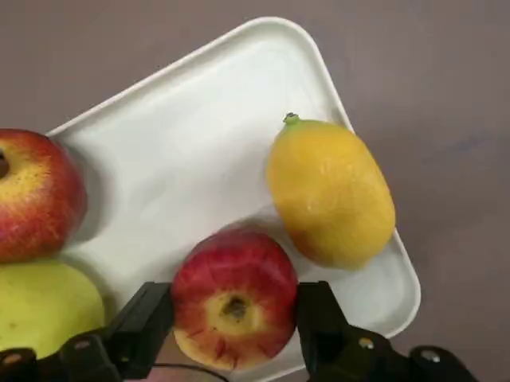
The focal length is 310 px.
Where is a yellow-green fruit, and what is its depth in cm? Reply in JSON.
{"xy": [327, 182], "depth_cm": 14.3}
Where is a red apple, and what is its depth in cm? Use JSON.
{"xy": [234, 288], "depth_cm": 12.8}
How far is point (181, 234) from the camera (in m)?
0.216
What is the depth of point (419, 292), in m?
0.198
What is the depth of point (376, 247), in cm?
15.3
